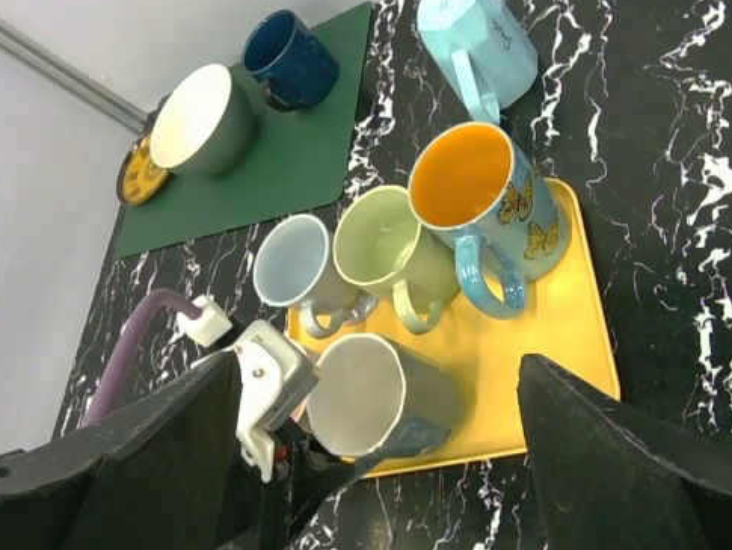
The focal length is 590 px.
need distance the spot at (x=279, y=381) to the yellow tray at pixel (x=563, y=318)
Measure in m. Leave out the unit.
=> 0.252
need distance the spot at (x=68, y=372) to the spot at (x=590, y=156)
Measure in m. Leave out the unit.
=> 0.781
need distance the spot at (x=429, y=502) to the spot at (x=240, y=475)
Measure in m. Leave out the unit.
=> 0.199
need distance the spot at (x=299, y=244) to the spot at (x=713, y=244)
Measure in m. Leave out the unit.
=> 0.335
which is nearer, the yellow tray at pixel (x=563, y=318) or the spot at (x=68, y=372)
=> yellow tray at pixel (x=563, y=318)
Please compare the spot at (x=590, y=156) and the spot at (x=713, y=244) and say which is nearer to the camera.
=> spot at (x=713, y=244)
